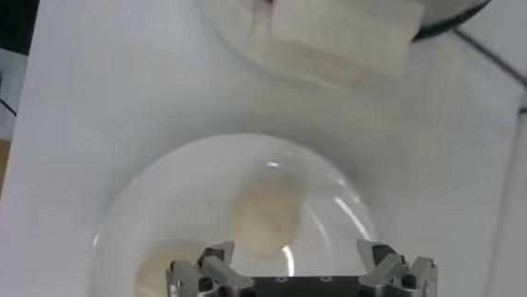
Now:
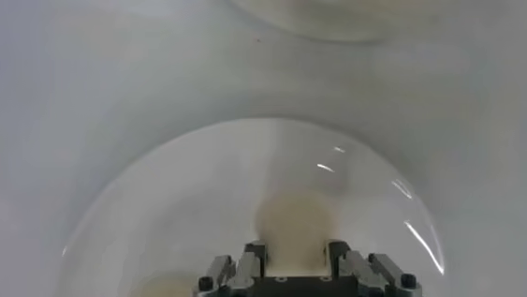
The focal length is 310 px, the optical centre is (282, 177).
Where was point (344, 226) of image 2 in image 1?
[308, 216]
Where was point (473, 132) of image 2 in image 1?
[410, 153]
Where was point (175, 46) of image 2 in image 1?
[192, 76]
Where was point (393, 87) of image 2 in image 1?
[351, 116]
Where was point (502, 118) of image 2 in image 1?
[432, 144]
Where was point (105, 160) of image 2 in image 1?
[134, 156]
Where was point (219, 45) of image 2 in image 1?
[224, 77]
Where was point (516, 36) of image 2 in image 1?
[445, 83]
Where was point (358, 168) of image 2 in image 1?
[319, 173]
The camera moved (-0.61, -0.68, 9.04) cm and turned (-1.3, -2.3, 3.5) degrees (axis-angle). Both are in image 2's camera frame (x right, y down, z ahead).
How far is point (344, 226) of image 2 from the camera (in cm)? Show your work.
Same point in image 1: (308, 216)
Lens distortion: small
Without the rotation = (308, 216) rotated by (1.3, 2.3, -3.5) degrees = (323, 207)
Shift in x = 323 − 344 = -21 px
Pixels from centre = 323 − 282 = 41 px
Depth = (focal length × move right − pixels from centre × move ahead) ÷ shift = (310 × (-0.61) − 41 × 9.04) ÷ (-21) = (-189.1 − 370.64) ÷ (-21) = -559.74 ÷ (-21) = 26.7 cm
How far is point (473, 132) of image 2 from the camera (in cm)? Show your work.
Same point in image 1: (410, 153)
Lens distortion: small
Without the rotation = (410, 153) rotated by (1.3, 2.3, -3.5) degrees = (423, 137)
Shift in x = 423 − 473 = -50 px
Pixels from centre = 423 − 282 = 141 px
Depth = (focal length × move right − pixels from centre × move ahead) ÷ shift = (310 × (-0.61) − 141 × 9.04) ÷ (-50) = (-189.1 − 1274.64) ÷ (-50) = -1463.74 ÷ (-50) = 29.3 cm
